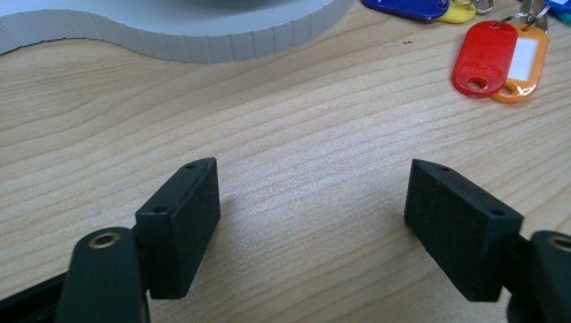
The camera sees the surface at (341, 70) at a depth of 14.0 cm.
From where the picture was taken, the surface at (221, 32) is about 13.2 cm away.
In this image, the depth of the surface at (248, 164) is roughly 11.5 cm.
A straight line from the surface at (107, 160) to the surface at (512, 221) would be 13.1 cm long.
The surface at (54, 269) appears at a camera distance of 9.6 cm.
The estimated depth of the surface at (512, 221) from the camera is 6.0 cm.
